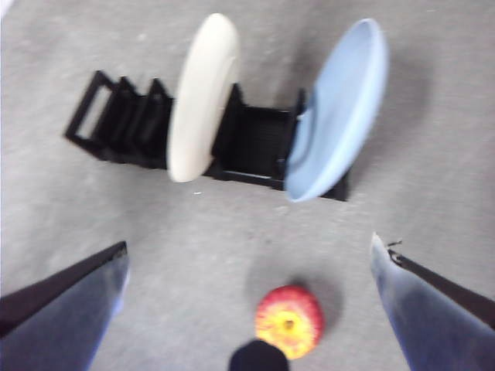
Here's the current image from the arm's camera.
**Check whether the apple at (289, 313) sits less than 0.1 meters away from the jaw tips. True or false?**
false

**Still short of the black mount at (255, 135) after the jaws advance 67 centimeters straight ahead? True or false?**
false

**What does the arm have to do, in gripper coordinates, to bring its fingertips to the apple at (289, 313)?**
0.036 meters to the right, 0.170 meters down, 0.159 meters forward

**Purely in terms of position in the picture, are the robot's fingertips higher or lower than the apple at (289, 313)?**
higher

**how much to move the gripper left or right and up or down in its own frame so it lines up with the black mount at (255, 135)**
0.004 meters to the right, 0.042 meters down

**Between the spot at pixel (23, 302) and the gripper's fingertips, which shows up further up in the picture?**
the gripper's fingertips

